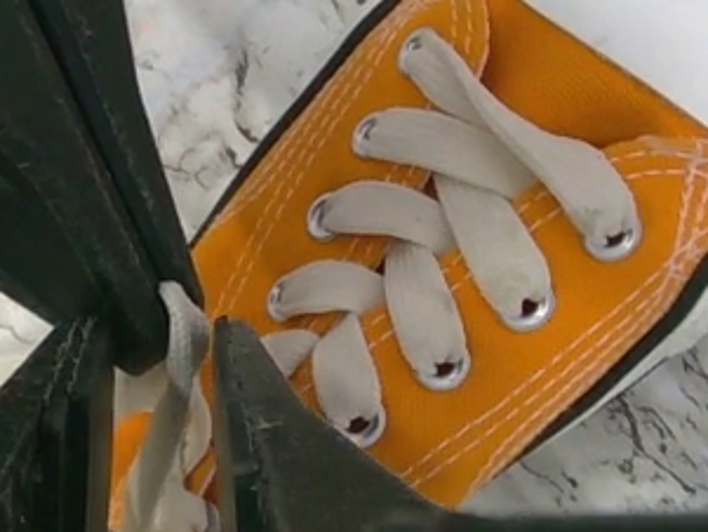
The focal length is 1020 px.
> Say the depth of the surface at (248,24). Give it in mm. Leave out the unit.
244
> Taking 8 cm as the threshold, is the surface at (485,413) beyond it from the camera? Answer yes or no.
yes
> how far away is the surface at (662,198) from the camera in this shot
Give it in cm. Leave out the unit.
17
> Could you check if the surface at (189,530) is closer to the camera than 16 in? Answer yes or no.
yes
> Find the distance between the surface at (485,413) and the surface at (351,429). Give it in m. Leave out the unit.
0.02
